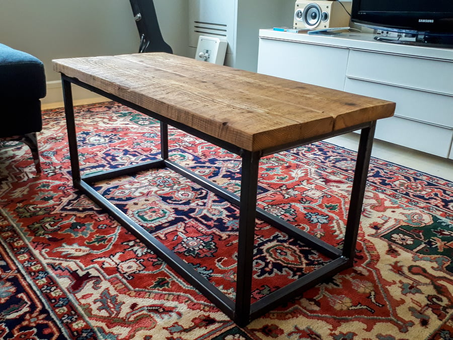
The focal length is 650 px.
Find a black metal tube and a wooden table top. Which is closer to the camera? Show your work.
Black metal tube: at (246, 233), depth ≈ 151.0 cm
Wooden table top: at (226, 98), depth ≈ 166.3 cm
Comparison: 151.0 < 166.3
Closer: black metal tube
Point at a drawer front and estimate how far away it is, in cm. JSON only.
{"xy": [303, 62], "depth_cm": 307.6}
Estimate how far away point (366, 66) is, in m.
2.785
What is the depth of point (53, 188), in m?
2.261
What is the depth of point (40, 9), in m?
3.357
